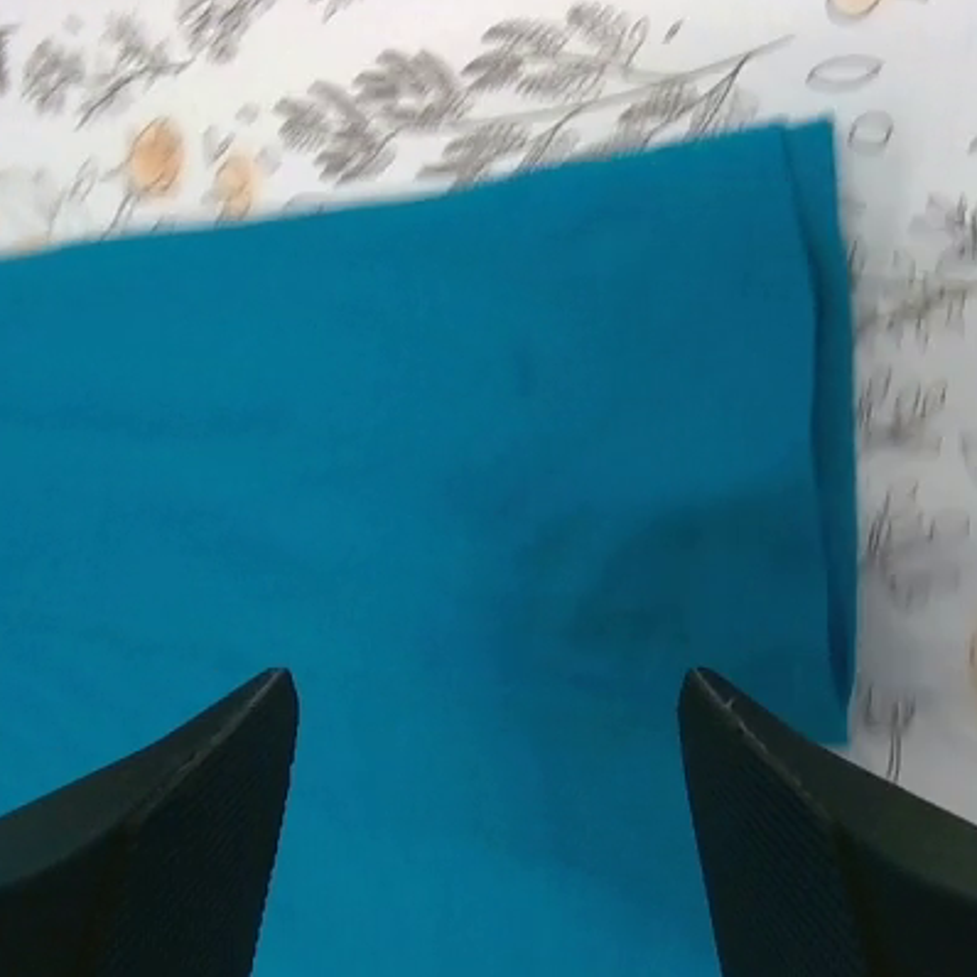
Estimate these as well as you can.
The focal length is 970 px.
Give the straight-line distance between the teal fabric located at column 489, row 457 and the tool tip.
The gap is 6.9 centimetres.

